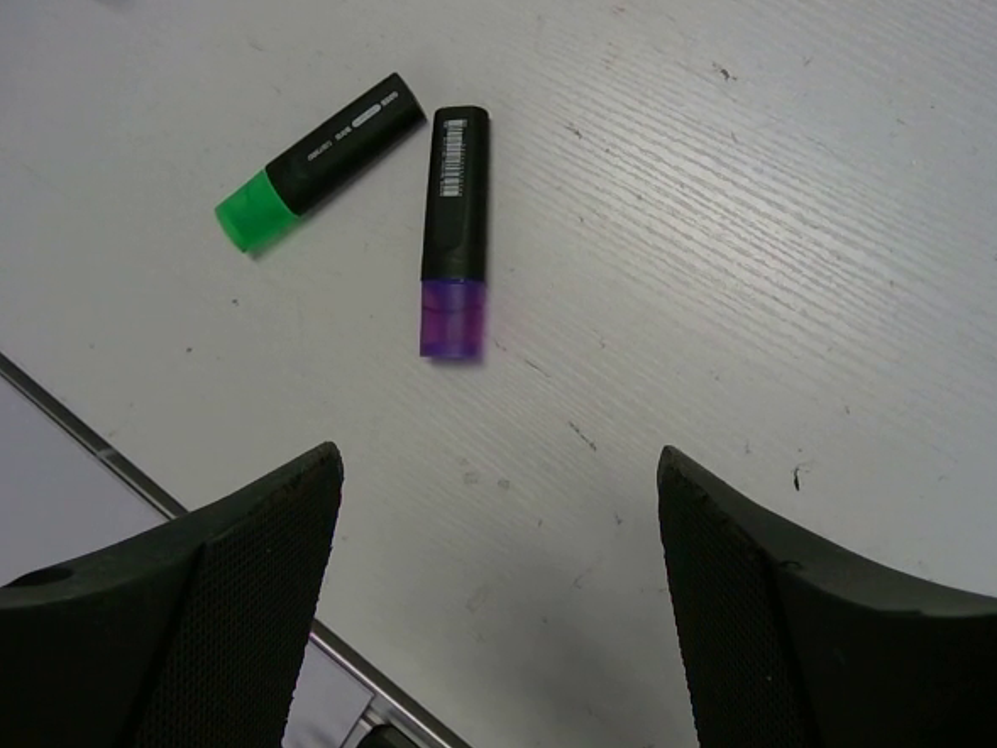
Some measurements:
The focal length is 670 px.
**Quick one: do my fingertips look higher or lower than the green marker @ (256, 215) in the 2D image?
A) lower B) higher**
A

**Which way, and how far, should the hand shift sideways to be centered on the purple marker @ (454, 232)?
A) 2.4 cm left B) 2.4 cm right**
A

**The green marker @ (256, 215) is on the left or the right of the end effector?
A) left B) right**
A

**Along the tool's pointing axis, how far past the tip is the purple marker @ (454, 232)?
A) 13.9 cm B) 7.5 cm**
A

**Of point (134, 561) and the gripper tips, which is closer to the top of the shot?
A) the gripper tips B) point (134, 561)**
A

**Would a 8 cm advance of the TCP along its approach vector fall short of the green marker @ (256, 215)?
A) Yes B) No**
A

